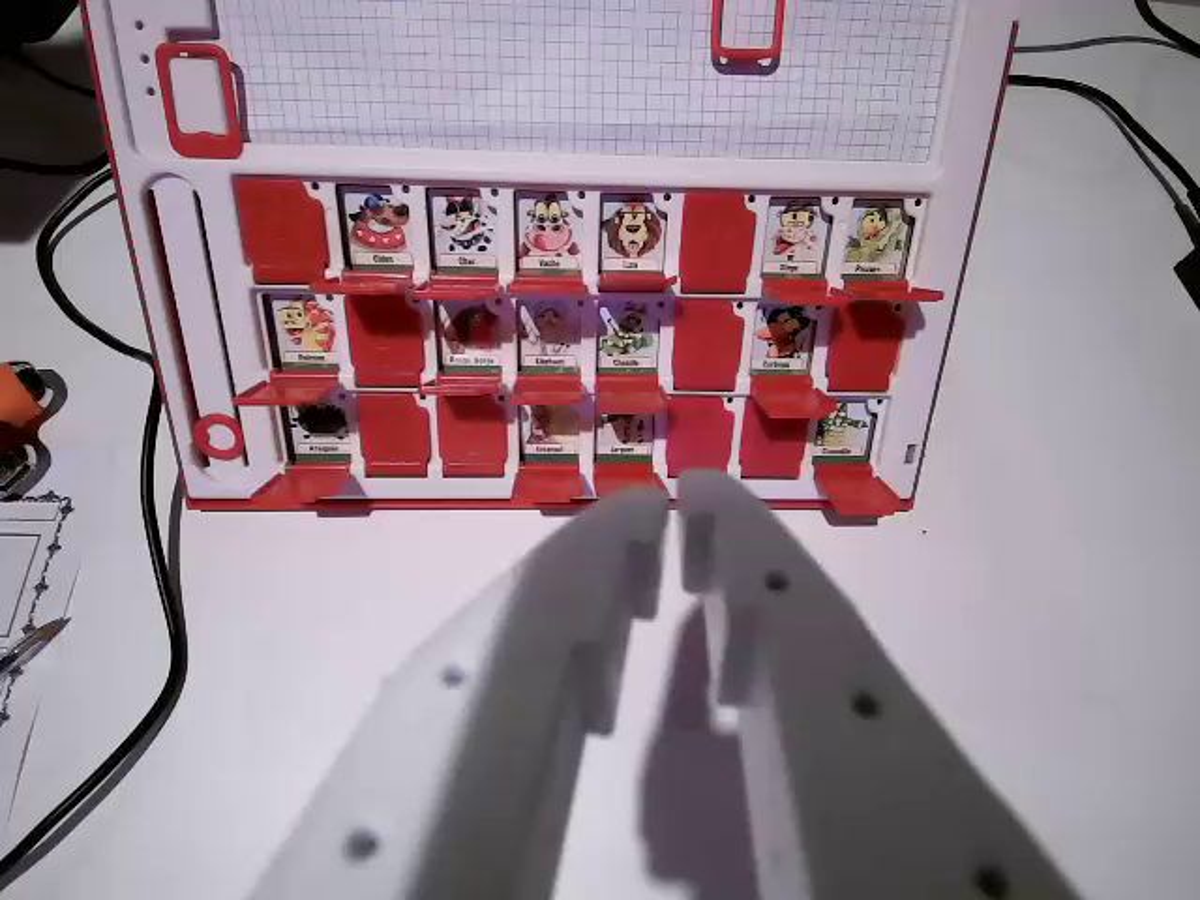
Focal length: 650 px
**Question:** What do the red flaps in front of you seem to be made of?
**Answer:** Plastic.

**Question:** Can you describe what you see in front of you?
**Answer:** A white and red game board lies on a white surface, with rows of cartoon animal cards, some hidden by red flaps. Black cables run along both sides, and part of a decorated sheet with a pen is at the left. Your pale gripper fingers reach in from the bottom and aren't holding anything visible.

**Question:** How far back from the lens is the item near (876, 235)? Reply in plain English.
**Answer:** The distance from the camera to the item near (876, 235) comes out to 9.8 inches.

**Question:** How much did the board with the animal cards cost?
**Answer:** Can't tell from the photo.

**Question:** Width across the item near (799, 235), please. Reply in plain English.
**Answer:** Side to side, the width of the item near (799, 235) is about 0.9 inches.

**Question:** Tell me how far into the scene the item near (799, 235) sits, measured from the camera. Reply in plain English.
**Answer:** From the viewpoint of this photo, the item near (799, 235) is 9.8 inches away.

